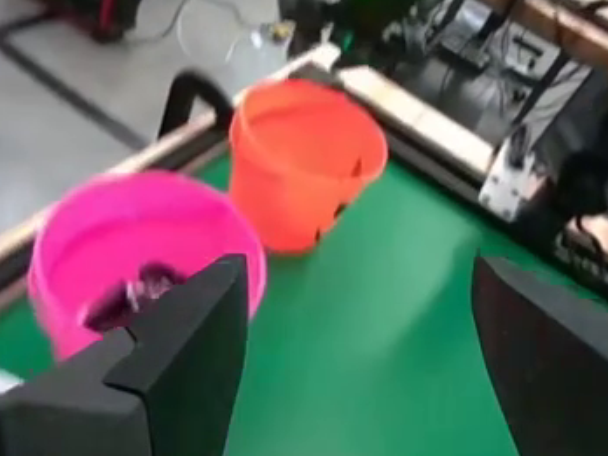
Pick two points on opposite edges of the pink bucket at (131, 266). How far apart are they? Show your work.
Actual span ~ 14.9 cm
Opposite edges: (27, 279), (253, 227)
Span in pixels = sqrt((253 - 27)**2 + (279 - 227)**2) = 232 px
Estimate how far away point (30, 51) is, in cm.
195.6
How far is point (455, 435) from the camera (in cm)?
48.2
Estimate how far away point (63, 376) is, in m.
0.06
